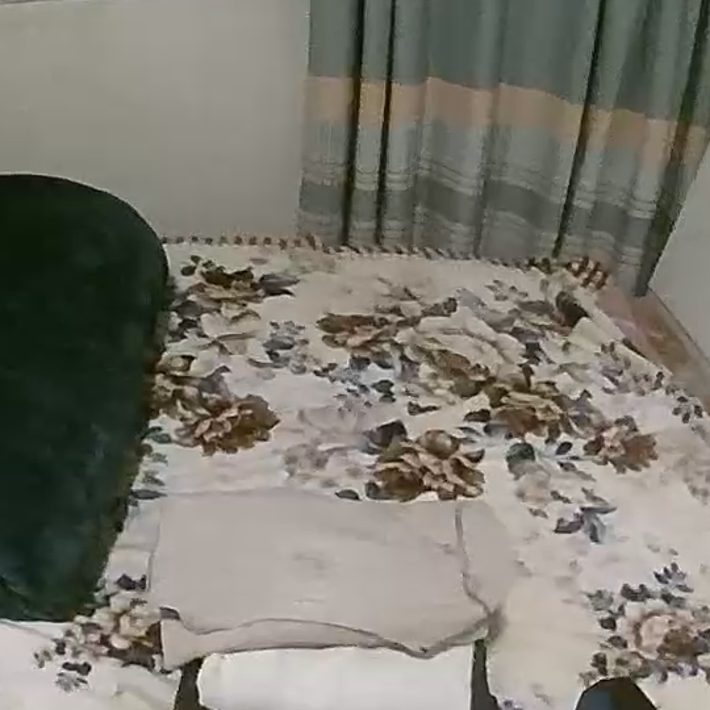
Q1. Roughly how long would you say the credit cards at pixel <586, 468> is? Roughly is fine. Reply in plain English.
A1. The camera can't see the credit cards from here.

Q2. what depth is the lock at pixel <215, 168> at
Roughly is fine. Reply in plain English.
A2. I can't find the lock in this picture.

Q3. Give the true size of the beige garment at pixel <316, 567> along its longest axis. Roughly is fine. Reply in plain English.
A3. The estimated length of the beige garment at pixel <316, 567> is 13 inches.

